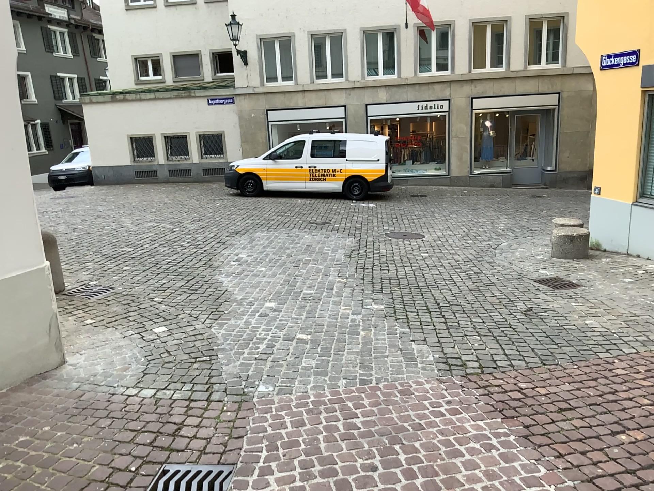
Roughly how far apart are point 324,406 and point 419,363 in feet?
3.18

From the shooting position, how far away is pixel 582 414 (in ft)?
10.5

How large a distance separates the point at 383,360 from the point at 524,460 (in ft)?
4.77

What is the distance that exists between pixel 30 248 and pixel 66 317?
4.41 feet

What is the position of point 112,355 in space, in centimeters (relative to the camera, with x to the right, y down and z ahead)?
(-156, 82, 407)

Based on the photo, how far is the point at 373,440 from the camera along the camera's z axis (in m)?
2.94

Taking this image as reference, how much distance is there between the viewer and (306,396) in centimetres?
350

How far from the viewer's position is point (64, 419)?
3156 millimetres

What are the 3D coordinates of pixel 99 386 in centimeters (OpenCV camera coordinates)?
(-146, 93, 359)

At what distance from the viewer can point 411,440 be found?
115 inches

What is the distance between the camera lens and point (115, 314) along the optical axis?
4.93 metres

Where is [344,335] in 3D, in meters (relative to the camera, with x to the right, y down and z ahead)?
(0.20, 0.74, 4.54)

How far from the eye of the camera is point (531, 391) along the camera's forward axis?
11.6ft

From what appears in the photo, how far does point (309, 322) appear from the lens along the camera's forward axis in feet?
15.8

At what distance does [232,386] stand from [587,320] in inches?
128

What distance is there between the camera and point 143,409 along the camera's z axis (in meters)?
3.30

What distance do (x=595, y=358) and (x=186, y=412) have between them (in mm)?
2986
